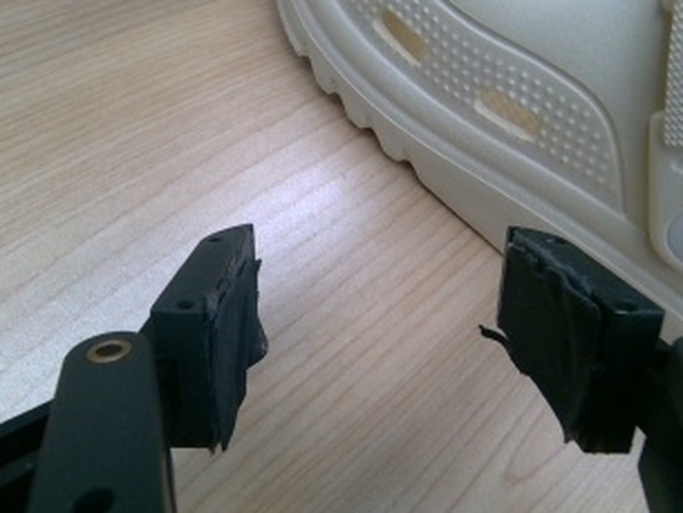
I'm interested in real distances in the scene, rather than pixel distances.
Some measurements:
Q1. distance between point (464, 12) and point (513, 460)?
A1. They're about 123 mm apart.

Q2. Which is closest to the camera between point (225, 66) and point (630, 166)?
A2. I'd say point (630, 166).

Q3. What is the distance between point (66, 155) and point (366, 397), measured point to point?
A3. Roughly 109 mm.

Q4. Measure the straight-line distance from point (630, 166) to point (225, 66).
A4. Looks like 122 mm.

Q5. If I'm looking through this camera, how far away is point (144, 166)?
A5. Looks like 140 mm.

